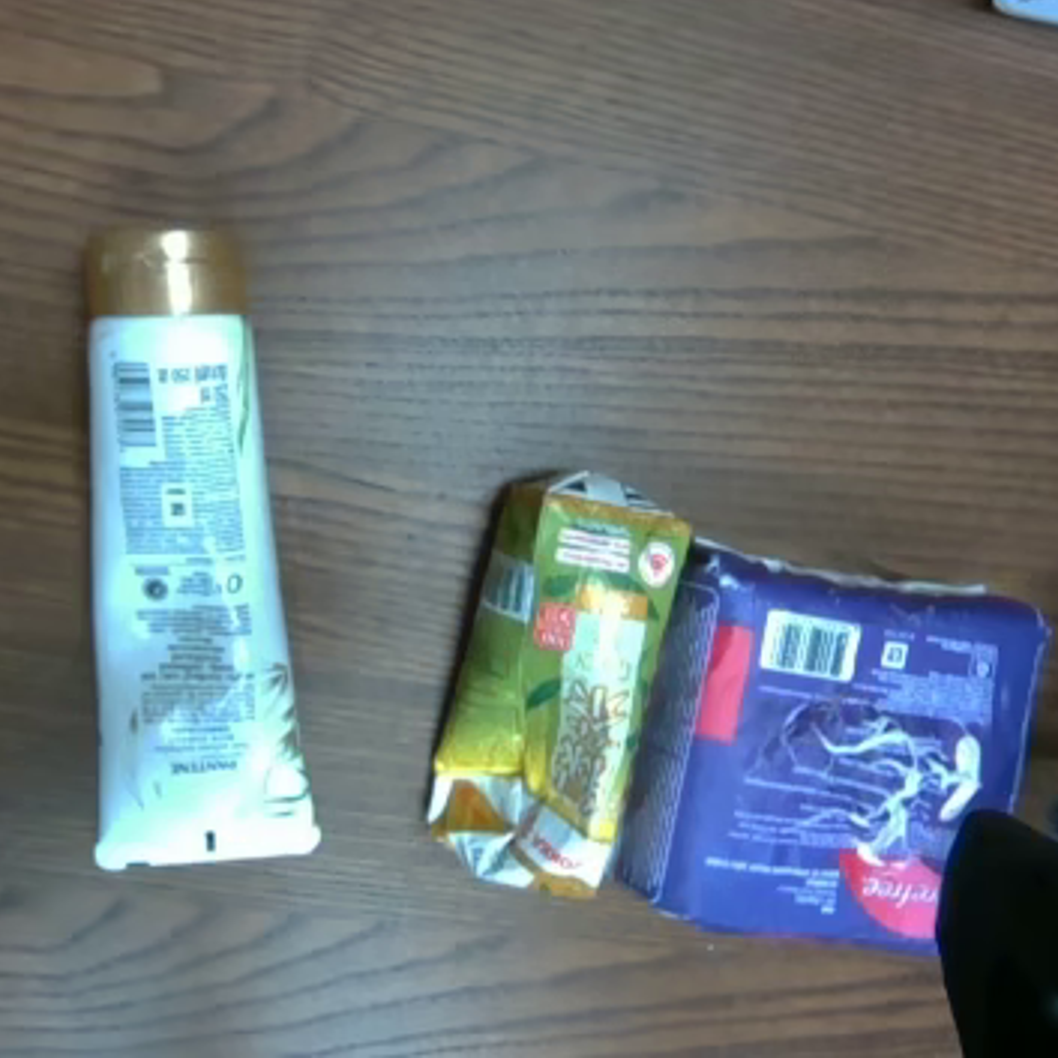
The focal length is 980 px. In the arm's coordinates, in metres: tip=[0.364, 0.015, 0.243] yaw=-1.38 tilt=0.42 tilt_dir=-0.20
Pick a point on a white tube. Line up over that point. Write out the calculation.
White tube: at (205, 777)
Spot straight below the gripper: (291, 566)
Error right in the picture ≈ -0.031 m
Error up in the picture ≈ -0.068 m
Picture right, in the arm's axes = (cos(yaw), sin(yaw)) = (cos(-1.38), sin(-1.38)) = (0.190, -0.982)
Picture up, in the arm's axes = (-sin(yaw), cos(yaw)) = (0.982, 0.190)
Move = error right × picture right + error up × picture up = -0.031 × (0.190, -0.982) + (-0.068) × (0.982, 0.190) = (-0.073, 0.018) m
Goal = tip + move = (0.364, 0.015) + (-0.073, 0.018) = (0.291, 0.033) m
Distance to move = √((-0.073)² + 0.018²) = 0.075 m
Lined up before moving (within 0.02 m)? 0.075 ≥ 0.02, so no
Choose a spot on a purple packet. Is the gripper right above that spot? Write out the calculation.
Purple packet: at (843, 684)
Spot straight below the gripper: (291, 566)
Error right in the picture ≈ 0.175 m
Error up in the picture ≈ -0.034 m
Picture right, in the arm's axes = (cos(yaw), sin(yaw)) = (cos(-1.38), sin(-1.38)) = (0.190, -0.982)
Picture up, in the arm's axes = (-sin(yaw), cos(yaw)) = (0.982, 0.190)
Move = error right × picture right + error up × picture up = 0.175 × (0.190, -0.982) + (-0.034) × (0.982, 0.190) = (0.000, -0.178) m
Goal = tip + move = (0.364, 0.015) + (0.000, -0.178) = (0.364, -0.163) m
Distance to move = √(0.000² + (-0.178)²) = 0.178 m
Lined up (within 0.02 m)? 0.178 ≥ 0.02, so no
